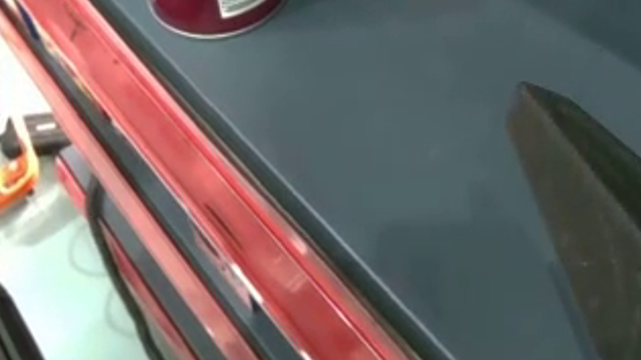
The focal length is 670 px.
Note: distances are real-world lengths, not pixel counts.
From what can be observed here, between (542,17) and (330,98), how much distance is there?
9.3 centimetres

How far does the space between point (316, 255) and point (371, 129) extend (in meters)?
0.055

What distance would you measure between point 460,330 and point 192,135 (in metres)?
0.128

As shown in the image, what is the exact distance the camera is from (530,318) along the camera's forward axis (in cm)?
21.9

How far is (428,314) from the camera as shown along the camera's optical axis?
0.223 meters

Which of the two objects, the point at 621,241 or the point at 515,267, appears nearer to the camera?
the point at 621,241

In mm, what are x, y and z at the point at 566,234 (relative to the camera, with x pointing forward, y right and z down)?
(112, 37, 8)

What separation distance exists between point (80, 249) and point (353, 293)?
1078 mm

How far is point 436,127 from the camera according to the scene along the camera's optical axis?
0.850ft

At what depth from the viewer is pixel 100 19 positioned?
30.4cm

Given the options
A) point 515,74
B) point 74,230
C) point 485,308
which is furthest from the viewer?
point 74,230

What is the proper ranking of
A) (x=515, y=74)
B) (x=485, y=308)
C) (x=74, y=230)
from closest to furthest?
(x=485, y=308) < (x=515, y=74) < (x=74, y=230)

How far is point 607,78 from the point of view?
266mm

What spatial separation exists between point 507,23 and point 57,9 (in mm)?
225

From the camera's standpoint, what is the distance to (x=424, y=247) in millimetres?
234

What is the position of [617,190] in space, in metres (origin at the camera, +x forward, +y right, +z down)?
(0.101, 0.040, 0.001)

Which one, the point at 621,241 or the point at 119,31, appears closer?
the point at 621,241

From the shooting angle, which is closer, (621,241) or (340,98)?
(621,241)

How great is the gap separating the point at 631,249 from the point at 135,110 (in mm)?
252

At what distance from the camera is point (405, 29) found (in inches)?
11.29

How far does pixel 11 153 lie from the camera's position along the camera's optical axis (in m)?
1.257

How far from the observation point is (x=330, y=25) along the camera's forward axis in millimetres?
293

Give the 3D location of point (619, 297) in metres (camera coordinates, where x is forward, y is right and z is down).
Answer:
(0.100, 0.039, 0.016)
